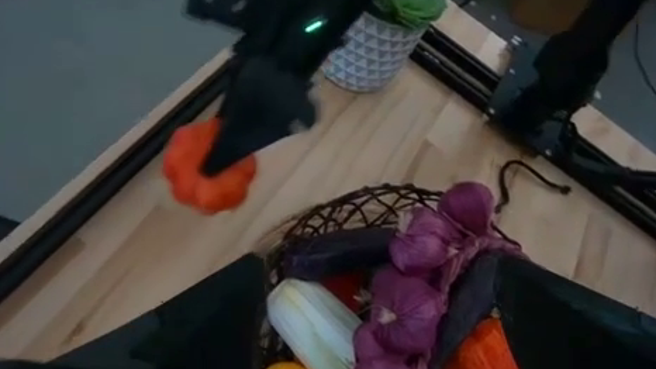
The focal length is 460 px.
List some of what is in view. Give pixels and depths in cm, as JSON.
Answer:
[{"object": "pepper", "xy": [186, 171], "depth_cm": 35.6}]

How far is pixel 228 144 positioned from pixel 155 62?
4.471 ft

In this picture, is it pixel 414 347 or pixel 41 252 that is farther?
pixel 41 252

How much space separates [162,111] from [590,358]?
1.695 ft

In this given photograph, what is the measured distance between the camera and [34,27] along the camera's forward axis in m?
1.472

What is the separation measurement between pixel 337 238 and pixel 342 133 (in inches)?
9.57

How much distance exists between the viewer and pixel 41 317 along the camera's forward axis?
1.323 ft

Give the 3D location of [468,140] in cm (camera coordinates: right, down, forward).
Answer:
(20.8, -6.5, 66.9)

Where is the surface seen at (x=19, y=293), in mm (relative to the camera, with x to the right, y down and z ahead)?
(-272, 96, 406)

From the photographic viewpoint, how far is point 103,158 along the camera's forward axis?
0.476 meters

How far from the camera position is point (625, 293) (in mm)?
635

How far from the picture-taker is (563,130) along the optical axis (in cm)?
68.7

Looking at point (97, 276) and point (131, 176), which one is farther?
point (131, 176)

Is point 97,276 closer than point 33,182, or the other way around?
point 97,276

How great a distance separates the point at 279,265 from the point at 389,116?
33.1 cm

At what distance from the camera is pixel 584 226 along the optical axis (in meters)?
0.669

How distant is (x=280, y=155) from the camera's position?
558mm

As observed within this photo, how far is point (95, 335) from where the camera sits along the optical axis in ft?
1.346
